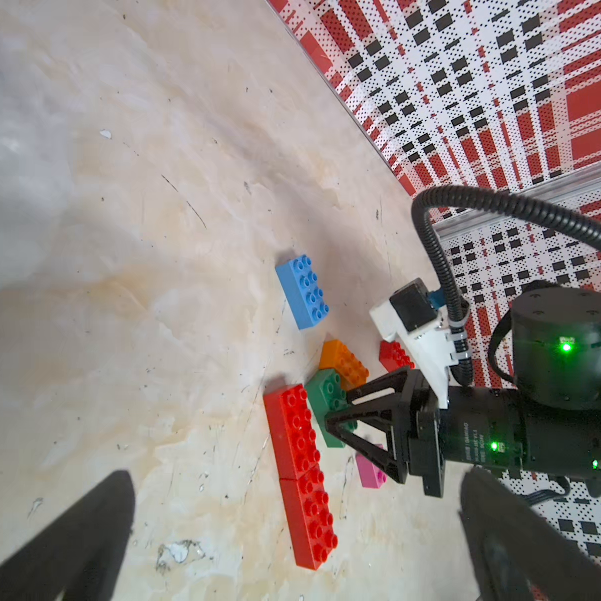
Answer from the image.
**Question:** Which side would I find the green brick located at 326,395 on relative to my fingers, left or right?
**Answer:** right

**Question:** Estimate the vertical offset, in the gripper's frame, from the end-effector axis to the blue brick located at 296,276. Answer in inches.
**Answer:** down 1.6 inches

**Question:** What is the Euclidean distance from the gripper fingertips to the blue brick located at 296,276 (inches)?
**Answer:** about 9.3 inches

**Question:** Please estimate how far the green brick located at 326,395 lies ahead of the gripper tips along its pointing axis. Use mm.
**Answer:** about 182 millimeters

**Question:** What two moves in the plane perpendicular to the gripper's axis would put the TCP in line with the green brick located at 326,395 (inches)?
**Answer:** right 1.1 inches, then down 5.2 inches

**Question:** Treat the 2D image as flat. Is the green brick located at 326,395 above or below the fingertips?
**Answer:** above

